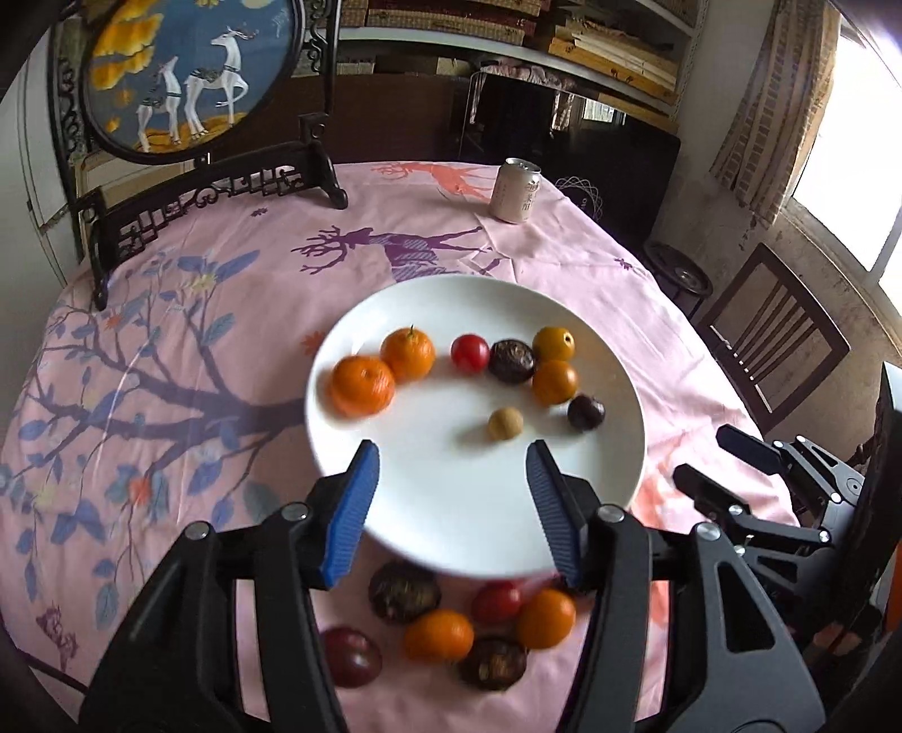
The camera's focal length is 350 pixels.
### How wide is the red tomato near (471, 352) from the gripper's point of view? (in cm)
About 3.0 centimeters

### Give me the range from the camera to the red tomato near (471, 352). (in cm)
About 26.5 centimeters

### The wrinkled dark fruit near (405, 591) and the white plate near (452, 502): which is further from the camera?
The white plate

